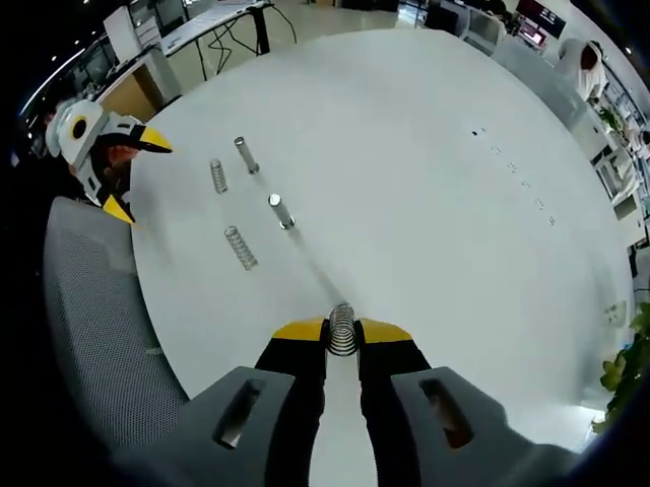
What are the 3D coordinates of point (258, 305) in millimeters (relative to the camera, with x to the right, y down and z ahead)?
(-78, 74, 204)

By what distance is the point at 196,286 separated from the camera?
0.687 ft

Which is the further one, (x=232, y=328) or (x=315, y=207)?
(x=315, y=207)

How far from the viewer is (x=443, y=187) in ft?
0.86

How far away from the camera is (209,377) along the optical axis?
16.9 centimetres

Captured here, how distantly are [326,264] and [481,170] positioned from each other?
0.29 meters

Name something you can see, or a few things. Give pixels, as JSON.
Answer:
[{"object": "small spring", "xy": [342, 329]}]

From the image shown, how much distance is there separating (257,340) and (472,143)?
1.445ft

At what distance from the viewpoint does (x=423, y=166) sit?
27.5cm

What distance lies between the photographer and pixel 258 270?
0.718 feet

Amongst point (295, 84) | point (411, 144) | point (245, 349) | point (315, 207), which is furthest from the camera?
point (295, 84)

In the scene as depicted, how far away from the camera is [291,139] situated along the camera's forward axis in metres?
0.29

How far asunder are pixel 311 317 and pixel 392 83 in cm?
45.4

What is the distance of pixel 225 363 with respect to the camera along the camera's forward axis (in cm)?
17.8

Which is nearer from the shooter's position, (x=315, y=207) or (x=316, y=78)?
(x=315, y=207)

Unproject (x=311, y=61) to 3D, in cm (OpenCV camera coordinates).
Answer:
(-5.3, -41.1, 38.9)

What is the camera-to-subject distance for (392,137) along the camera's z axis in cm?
29.6

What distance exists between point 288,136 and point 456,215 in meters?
0.26
